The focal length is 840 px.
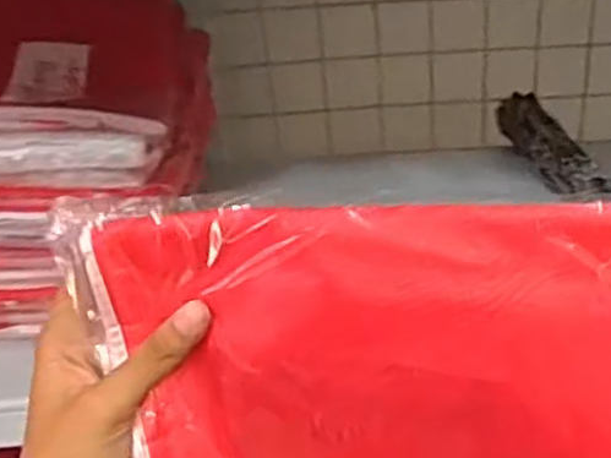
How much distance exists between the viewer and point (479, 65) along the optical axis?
790 millimetres

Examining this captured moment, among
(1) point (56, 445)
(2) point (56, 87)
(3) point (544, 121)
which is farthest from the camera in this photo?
(3) point (544, 121)

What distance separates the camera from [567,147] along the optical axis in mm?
690

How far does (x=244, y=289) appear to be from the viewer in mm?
356

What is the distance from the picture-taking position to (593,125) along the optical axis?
2.644 feet

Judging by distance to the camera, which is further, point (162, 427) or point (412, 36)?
point (412, 36)

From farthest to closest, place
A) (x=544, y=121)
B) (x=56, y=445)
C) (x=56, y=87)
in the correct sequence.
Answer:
(x=544, y=121) > (x=56, y=87) > (x=56, y=445)

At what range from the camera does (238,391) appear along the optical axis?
0.372 metres

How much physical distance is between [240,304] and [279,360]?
1.19 inches

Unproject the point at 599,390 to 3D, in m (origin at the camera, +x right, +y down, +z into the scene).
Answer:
(0.115, 0.063, 0.313)

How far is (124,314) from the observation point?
36.8 cm

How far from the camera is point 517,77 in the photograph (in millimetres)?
791

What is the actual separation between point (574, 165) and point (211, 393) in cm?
40.9

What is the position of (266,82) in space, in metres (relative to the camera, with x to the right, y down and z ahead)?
(-0.035, -0.135, 0.807)

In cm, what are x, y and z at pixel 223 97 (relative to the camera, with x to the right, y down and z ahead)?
(-7.5, -12.1, 81.2)

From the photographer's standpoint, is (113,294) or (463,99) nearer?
(113,294)

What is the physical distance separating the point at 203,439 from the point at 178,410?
0.059ft

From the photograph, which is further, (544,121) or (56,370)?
(544,121)

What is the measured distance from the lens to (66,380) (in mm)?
372

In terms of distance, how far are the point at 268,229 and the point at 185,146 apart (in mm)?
288

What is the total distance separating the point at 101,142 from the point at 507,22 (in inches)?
16.46

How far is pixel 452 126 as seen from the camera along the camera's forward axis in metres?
0.820

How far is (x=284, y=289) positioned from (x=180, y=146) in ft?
0.927
